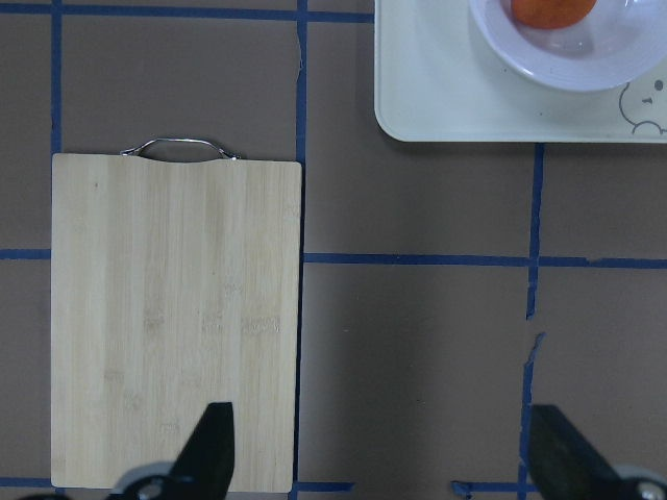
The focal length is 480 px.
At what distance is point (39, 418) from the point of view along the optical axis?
0.491 meters

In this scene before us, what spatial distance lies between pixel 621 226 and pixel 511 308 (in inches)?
5.52

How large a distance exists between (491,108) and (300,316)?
28.2 cm

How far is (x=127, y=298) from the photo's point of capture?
0.474 meters

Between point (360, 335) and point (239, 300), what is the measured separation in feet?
0.416

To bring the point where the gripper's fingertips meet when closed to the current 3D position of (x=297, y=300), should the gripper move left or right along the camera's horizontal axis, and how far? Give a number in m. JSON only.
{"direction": "left", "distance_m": 0.051}

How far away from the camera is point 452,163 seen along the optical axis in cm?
48.5

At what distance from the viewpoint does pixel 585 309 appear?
49.3cm

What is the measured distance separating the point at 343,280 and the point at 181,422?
0.702 feet

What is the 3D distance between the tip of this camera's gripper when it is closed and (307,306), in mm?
332

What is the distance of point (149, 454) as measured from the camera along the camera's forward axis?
48.2cm

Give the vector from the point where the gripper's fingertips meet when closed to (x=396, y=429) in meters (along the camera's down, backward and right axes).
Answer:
(0.126, -0.339, 0.050)

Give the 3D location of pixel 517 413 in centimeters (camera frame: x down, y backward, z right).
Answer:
(16.6, -49.8, 18.7)

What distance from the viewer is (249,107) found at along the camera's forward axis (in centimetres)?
47.8

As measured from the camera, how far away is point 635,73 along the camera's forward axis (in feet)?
1.514

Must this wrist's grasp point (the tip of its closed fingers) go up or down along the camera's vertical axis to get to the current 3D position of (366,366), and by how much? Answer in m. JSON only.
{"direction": "down", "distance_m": 0.059}

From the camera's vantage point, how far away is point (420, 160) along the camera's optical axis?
1.589ft

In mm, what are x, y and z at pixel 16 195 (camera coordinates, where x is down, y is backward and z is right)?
(-56, -478, -317)

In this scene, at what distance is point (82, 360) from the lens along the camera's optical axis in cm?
47.7

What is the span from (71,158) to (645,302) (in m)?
0.593

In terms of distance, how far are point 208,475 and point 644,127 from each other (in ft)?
1.746

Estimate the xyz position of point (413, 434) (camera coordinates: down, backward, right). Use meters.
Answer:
(0.189, -0.499, 0.079)
